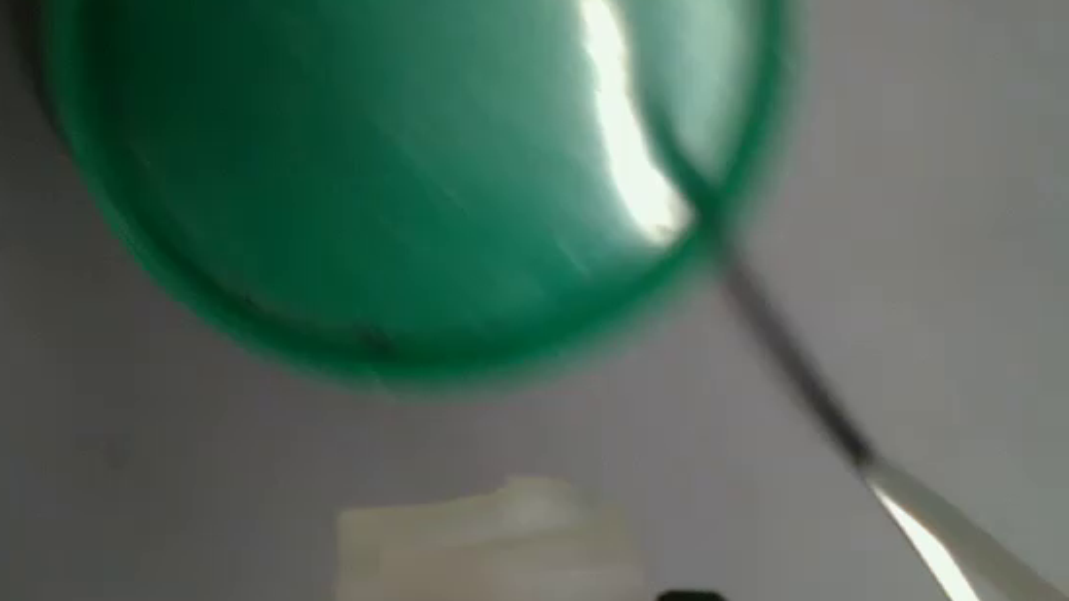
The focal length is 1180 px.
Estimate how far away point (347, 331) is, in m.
0.170
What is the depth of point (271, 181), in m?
0.157
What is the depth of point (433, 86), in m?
0.151
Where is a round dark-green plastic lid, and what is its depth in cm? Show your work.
Position in the image: (370, 16)
Endpoints: (47, 74), (783, 74)
Size in pixels = 783 − 47 = 736 px
True size ≈ 9.5 cm
Distance = focal length × true size / size in pixels = 1180 × 9.5 / 736 = 15.2 cm
